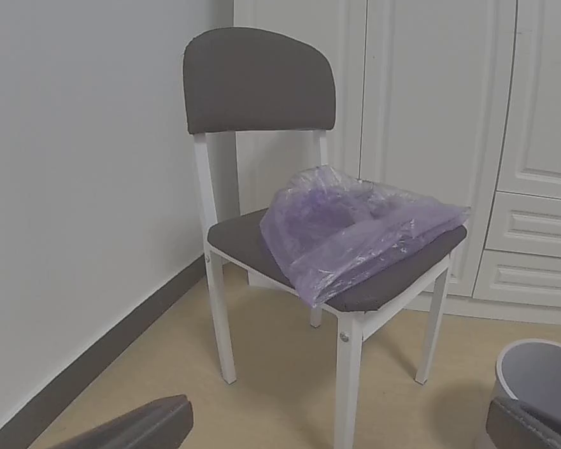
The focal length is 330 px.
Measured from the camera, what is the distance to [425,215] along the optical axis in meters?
0.490

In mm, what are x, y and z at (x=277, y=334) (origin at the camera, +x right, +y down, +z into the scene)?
(-15, 333, 980)

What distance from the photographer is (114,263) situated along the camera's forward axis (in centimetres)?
90.5

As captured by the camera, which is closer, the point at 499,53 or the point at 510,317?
the point at 499,53

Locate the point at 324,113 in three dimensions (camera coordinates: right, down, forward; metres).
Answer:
(0.100, -0.266, 0.766)

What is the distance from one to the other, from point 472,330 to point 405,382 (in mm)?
341

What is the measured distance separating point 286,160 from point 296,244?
0.618 metres

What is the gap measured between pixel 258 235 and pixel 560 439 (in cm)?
51.0

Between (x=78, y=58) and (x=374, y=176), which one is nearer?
(x=78, y=58)

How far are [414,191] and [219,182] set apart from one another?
0.750 m

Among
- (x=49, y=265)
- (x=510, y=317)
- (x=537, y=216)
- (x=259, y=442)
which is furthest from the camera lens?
(x=510, y=317)

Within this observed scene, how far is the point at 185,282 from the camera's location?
1222 millimetres

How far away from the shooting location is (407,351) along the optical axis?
857 mm

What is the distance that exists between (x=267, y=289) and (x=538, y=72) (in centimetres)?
112.3

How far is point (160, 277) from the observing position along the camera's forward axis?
109.1cm

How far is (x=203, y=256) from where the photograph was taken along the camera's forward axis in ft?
4.326

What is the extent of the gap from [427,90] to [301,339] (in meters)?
0.792

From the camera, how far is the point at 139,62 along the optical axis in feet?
2.953

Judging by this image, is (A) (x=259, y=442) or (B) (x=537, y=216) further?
(B) (x=537, y=216)

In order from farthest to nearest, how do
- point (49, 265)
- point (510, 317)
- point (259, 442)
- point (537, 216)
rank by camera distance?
point (510, 317) → point (537, 216) → point (49, 265) → point (259, 442)

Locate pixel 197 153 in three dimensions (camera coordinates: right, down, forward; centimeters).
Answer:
(-15.4, -13.1, 60.6)

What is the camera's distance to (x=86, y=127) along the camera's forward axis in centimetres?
77.4

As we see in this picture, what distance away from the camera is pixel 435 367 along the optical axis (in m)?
0.781
